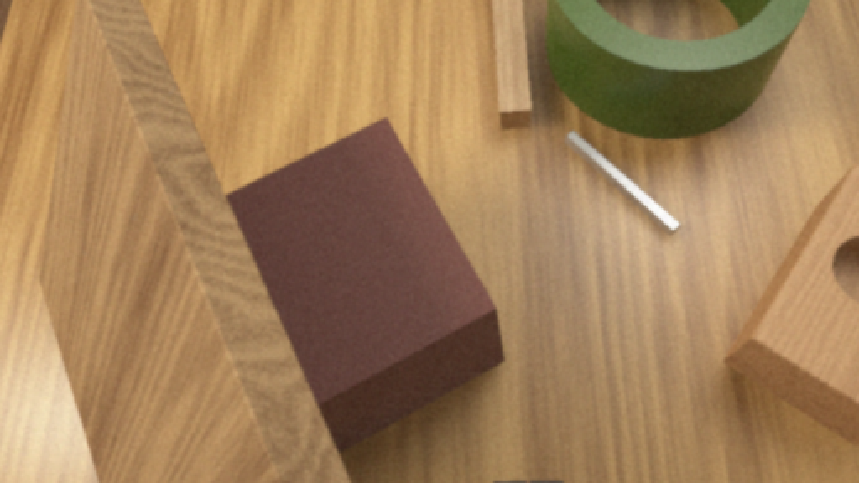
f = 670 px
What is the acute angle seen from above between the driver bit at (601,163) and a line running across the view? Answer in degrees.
~50 deg.
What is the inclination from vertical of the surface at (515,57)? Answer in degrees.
~90 deg.
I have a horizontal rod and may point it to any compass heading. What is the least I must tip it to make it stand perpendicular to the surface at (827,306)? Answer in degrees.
~90 deg.
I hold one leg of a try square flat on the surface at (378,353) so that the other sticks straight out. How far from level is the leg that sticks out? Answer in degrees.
~90 deg.
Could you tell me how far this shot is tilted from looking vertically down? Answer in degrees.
~24 deg.
